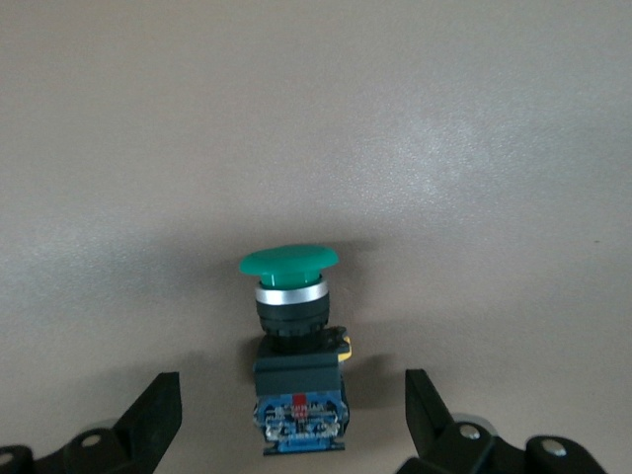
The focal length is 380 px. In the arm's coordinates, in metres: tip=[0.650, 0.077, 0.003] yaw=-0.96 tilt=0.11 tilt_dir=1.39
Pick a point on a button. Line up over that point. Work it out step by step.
Button: pixel (293, 326)
Where the gripper would land: (293, 377)
Gap right in the image ≈ 0.003 m
Gap up in the image ≈ 0.026 m
Image right, in the arm's axes = (cos(yaw), sin(yaw)) = (cos(-0.96), sin(-0.96)) = (0.574, -0.819)
Image up, in the arm's axes = (-sin(yaw), cos(yaw)) = (0.819, 0.574)
Move = gap right × image right + gap up × image up = 0.003 × (0.574, -0.819) + 0.026 × (0.819, 0.574) = (0.023, 0.012) m
Goal = tip + move = (0.650, 0.077) + (0.023, 0.012) = (0.673, 0.089) m
Length of the move = √(0.023² + 0.012²) = 0.026 m
Lined up already (within 0.02 m)? 0.026 ≥ 0.02, so no
